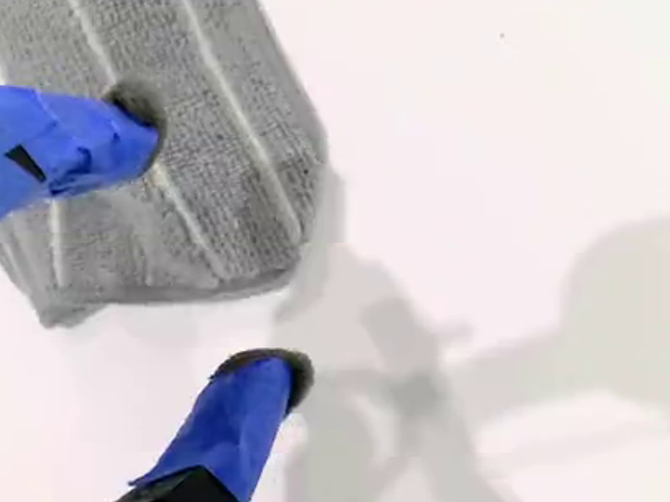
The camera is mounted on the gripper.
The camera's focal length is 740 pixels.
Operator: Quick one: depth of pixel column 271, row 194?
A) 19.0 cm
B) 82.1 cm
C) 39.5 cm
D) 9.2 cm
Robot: A
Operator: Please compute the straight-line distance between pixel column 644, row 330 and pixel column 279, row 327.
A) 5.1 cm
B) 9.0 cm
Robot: B
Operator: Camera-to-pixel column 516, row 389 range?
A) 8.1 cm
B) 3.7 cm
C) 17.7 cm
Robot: C
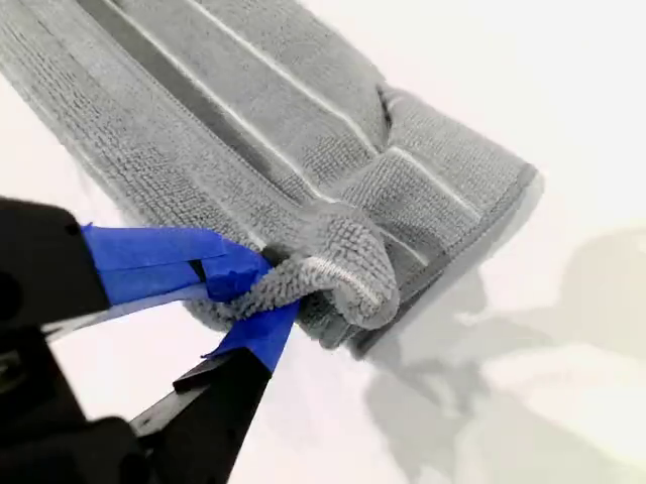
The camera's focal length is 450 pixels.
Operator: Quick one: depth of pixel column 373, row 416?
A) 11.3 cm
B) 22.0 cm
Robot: B
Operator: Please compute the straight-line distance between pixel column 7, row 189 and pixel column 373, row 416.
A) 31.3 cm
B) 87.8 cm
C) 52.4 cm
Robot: A
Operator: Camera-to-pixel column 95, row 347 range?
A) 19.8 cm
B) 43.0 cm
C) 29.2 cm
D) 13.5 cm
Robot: C
